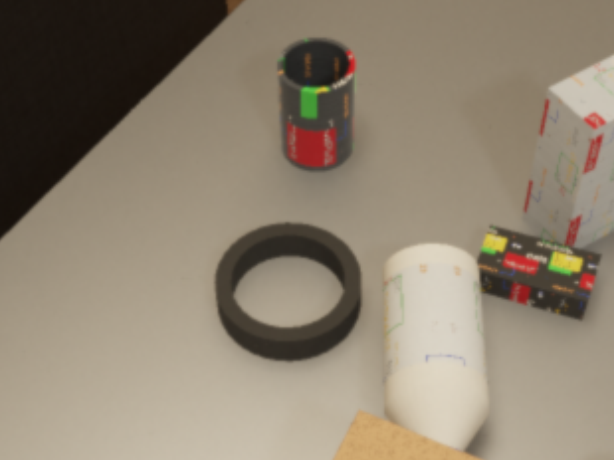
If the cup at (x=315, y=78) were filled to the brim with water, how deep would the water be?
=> ~75 millimeters.
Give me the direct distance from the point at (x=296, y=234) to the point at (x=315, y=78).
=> ~132 millimeters.
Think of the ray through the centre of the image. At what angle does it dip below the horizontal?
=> ~51°.
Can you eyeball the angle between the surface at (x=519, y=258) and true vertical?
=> ~90°.
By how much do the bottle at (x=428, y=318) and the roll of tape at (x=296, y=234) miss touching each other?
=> ~13 millimeters.
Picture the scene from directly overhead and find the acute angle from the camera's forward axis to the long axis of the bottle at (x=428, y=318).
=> ~2°.
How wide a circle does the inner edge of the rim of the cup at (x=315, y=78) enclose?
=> ~47 millimeters.
